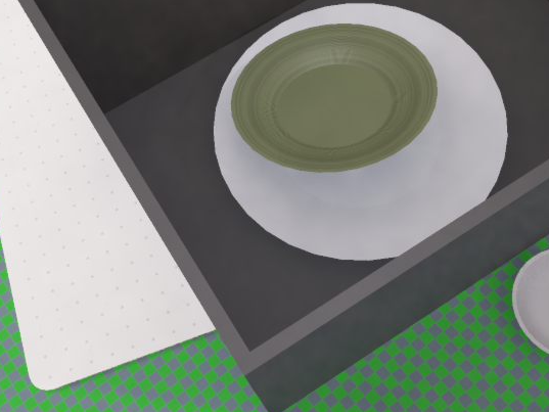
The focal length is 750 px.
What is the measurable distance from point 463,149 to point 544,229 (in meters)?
0.091

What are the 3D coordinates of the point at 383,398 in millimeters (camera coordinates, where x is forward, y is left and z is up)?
(536, -78, -137)

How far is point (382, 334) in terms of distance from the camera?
1.682 feet

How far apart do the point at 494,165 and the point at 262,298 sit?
0.670 feet

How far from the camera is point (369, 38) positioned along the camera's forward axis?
2.036ft

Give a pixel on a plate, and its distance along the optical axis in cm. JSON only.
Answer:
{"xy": [333, 97], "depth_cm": 60.1}

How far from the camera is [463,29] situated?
0.644 metres

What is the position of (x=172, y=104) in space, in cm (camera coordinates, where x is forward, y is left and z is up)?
(63.8, 8.8, 8.7)

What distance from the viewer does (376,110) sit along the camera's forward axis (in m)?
0.585

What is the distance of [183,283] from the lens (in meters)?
0.579

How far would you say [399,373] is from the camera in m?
0.541

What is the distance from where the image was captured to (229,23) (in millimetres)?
634

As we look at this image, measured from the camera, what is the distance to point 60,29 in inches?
20.93
